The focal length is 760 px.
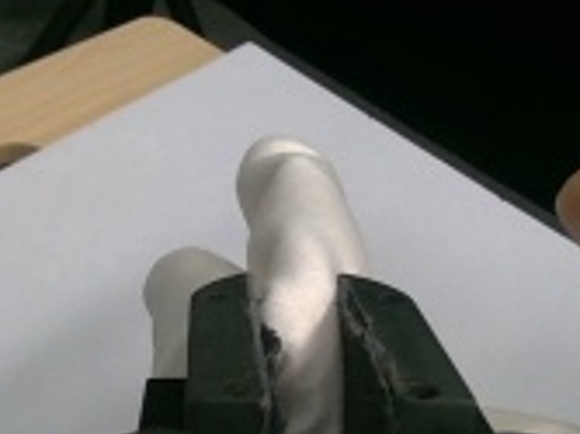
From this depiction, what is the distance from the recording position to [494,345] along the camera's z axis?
1.596 ft

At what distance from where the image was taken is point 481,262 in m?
0.546

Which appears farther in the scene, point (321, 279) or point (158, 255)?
point (158, 255)

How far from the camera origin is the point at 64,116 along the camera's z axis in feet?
1.836

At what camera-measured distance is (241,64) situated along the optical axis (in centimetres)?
64.5

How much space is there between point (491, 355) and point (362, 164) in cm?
18.3

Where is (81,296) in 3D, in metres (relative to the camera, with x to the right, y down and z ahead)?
(-0.117, 0.045, 0.414)

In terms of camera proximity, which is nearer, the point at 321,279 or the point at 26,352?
the point at 321,279

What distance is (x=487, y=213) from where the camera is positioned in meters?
0.591

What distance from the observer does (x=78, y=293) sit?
41.5cm

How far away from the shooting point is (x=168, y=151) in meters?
0.531

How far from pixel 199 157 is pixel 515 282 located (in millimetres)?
238

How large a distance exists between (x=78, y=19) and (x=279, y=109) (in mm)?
1198

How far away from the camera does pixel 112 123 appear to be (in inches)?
21.11

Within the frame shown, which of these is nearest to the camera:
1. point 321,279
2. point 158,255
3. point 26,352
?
point 321,279

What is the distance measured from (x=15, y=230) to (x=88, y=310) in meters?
0.071

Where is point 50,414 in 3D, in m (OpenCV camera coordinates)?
(-0.118, 0.097, 0.354)

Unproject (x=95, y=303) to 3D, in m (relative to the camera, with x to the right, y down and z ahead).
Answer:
(-0.109, 0.049, 0.413)

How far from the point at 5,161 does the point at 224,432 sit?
477 mm

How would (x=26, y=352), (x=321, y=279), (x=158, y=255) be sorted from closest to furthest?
(x=321, y=279), (x=26, y=352), (x=158, y=255)

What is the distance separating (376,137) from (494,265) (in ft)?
0.477

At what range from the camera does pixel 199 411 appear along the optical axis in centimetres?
7.1
